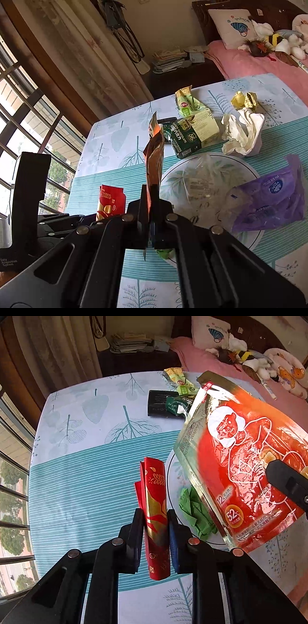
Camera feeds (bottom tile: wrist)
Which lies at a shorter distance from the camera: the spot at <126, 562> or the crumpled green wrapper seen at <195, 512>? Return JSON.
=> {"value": "spot at <126, 562>"}
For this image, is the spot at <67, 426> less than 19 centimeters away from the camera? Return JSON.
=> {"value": false}
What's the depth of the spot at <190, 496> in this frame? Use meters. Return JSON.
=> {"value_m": 0.214}
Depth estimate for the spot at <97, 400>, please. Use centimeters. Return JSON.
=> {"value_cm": 30.3}
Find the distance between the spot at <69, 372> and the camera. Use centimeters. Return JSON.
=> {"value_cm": 57.5}
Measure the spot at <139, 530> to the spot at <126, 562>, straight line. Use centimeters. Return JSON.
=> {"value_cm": 2.4}
